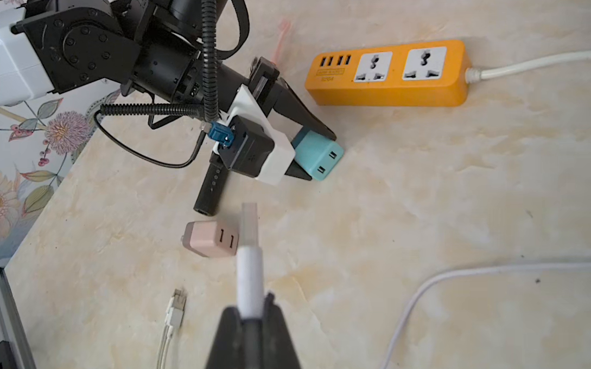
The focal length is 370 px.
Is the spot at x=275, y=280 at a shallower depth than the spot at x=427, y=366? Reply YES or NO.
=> NO
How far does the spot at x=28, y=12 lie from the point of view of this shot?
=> That's 242 millimetres.
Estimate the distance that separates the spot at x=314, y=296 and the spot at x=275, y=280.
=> Somewhere around 44 millimetres.
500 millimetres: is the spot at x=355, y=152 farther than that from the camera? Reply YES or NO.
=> NO
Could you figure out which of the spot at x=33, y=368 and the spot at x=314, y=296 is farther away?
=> That would be the spot at x=33, y=368.
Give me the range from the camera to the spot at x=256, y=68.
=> That's 326 millimetres.
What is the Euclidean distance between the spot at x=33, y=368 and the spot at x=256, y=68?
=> My estimate is 504 millimetres.
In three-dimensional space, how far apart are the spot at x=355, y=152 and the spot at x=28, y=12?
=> About 310 millimetres.
